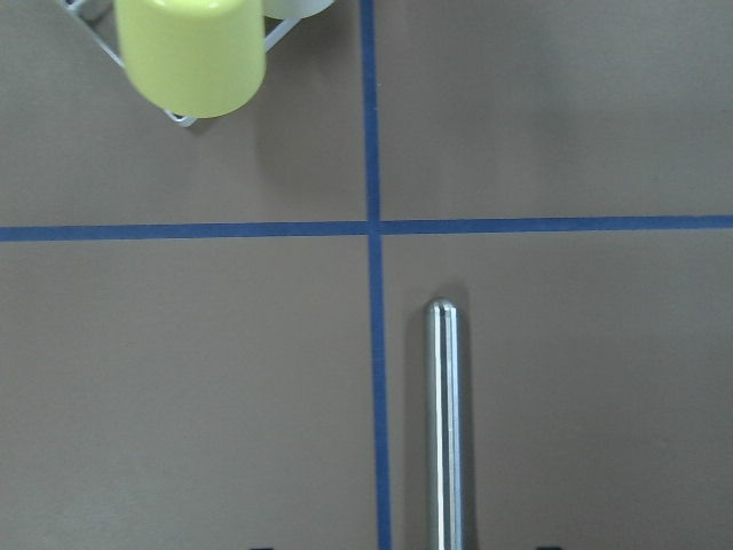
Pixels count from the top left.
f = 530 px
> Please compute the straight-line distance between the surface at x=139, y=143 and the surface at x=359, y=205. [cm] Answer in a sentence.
That's roughly 15.7cm.
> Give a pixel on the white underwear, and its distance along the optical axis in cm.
I'd need a view that shows the white underwear, and this one doesn't.
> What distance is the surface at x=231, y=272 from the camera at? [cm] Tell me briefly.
Maybe 37.1cm.
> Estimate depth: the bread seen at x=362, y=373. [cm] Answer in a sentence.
I don't see the bread anywhere in the frame.
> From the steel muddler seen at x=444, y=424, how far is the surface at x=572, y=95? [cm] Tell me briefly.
Roughly 25.0cm.
